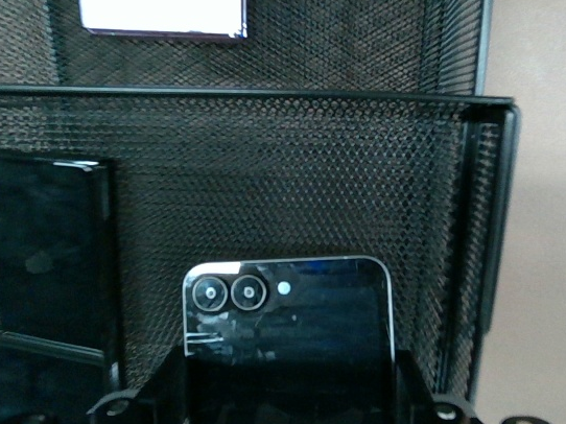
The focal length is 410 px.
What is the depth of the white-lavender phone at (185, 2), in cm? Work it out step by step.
Actual size ≈ 7.5 cm
Opposite edges: (79, 2), (245, 2)
Apparent size = 245 − 79 = 166 px
Distance = focal length × actual size ÷ apparent size = 410 × 7.5 ÷ 166 = 18.5 cm
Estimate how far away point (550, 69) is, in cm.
25.2
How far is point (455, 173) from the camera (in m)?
0.147
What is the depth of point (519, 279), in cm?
28.8
